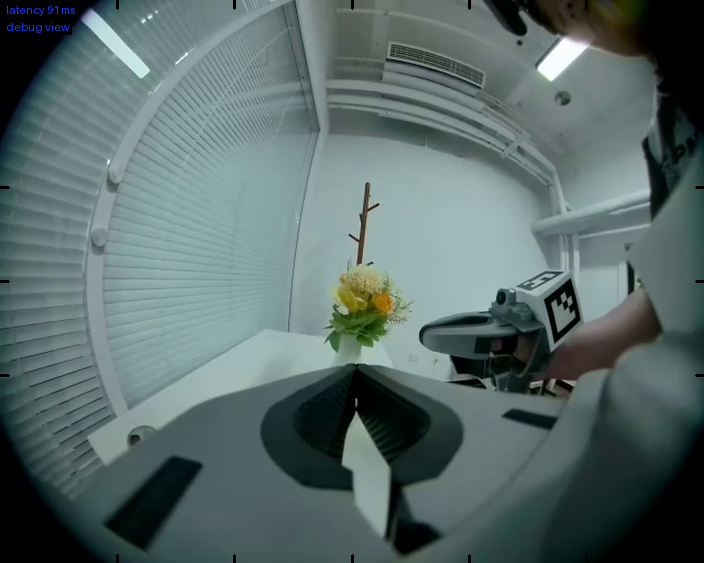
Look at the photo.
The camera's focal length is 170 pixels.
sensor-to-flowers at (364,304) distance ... 0.266 m
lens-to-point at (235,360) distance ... 0.469 m
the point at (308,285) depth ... 1.525 m
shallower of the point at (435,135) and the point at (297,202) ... The point at (297,202)
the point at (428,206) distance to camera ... 1.543 m
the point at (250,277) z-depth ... 0.675 m
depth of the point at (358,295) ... 0.268 m
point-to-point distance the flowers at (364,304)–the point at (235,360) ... 0.524 m
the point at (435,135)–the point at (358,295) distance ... 2.465 m
